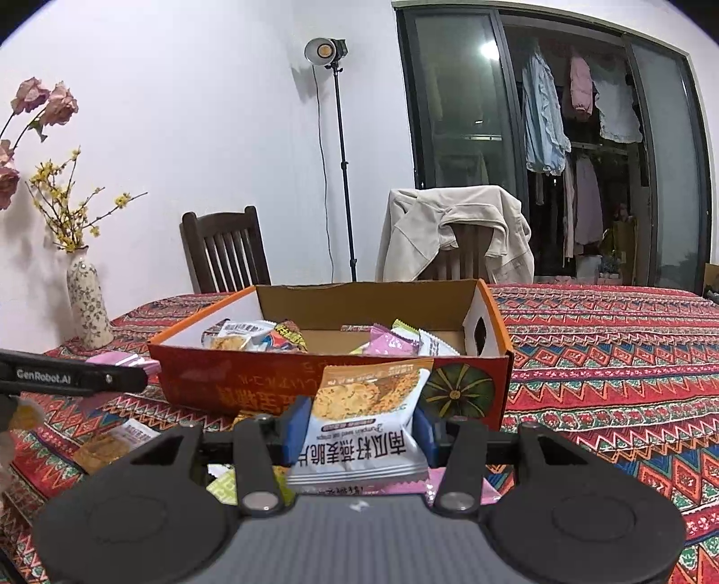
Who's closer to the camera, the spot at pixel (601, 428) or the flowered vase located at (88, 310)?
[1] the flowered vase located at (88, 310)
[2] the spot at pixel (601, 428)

[2] the spot at pixel (601, 428)

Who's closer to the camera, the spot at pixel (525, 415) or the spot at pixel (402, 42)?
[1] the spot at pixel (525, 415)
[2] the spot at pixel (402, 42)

[1] the spot at pixel (525, 415)

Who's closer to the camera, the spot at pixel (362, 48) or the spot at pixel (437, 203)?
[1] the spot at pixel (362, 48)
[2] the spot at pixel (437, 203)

[2] the spot at pixel (437, 203)

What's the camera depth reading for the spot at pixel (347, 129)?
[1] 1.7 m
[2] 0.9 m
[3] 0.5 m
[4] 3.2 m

[1] 1.7 m

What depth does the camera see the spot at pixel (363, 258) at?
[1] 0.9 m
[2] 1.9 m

[2] 1.9 m

